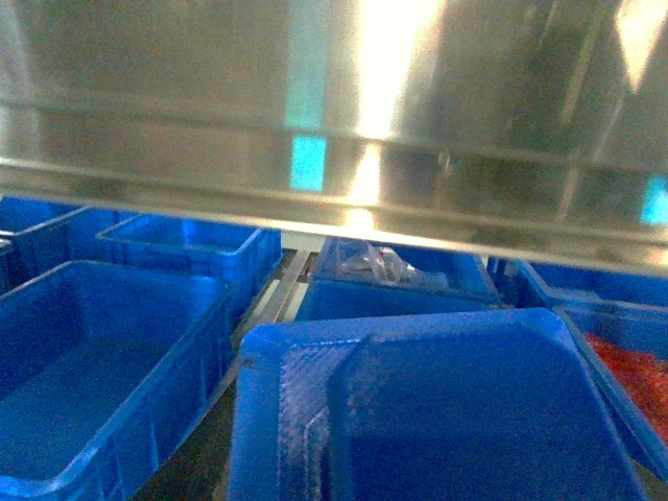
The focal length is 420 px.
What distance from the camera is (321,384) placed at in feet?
0.433

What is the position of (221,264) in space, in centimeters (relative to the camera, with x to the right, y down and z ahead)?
(-25.3, 1.0, 87.0)

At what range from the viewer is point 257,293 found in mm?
1028

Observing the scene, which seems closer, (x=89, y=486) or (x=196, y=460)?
(x=196, y=460)

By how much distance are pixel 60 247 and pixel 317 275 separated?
63.2cm

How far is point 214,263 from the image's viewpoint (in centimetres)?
87.1

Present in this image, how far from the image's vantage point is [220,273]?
2.872ft

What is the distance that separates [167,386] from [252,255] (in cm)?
47.2

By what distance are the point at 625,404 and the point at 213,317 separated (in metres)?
0.603

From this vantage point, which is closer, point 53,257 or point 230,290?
point 230,290

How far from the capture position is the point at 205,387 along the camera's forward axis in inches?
26.48

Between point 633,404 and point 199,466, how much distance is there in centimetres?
64.2

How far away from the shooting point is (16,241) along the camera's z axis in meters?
0.854

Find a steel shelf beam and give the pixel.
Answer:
(334, 157)

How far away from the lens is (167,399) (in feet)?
1.750

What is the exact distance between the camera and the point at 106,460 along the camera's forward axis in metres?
0.409

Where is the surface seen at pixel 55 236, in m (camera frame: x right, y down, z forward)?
(-0.666, -0.055, 0.964)

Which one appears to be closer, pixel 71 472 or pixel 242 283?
pixel 71 472
